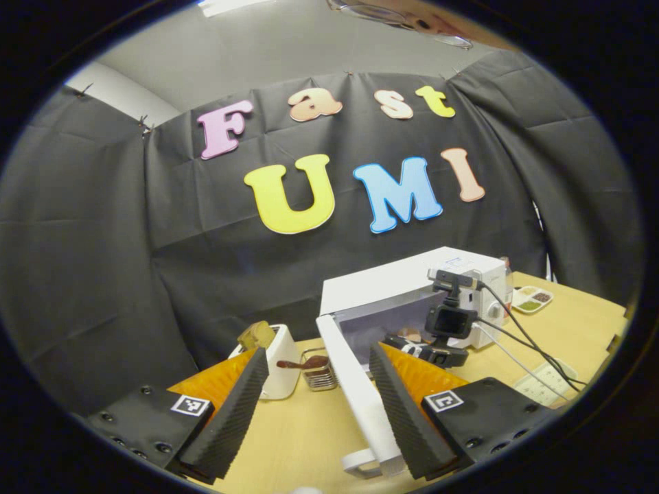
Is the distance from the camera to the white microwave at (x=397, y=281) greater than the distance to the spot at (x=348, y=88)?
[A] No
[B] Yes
[A]
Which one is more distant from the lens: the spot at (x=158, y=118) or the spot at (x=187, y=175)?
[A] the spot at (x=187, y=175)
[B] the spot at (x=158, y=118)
[B]
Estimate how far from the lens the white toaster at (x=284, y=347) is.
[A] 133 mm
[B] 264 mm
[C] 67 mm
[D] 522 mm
[D]
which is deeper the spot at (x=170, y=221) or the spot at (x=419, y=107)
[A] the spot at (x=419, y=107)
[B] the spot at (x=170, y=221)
[A]
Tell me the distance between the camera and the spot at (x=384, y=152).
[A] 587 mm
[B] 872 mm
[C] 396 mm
[B]
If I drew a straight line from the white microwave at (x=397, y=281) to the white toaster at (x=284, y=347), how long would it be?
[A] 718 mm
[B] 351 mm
[B]
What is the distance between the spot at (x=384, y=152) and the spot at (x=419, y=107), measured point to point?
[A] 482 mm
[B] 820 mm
[A]
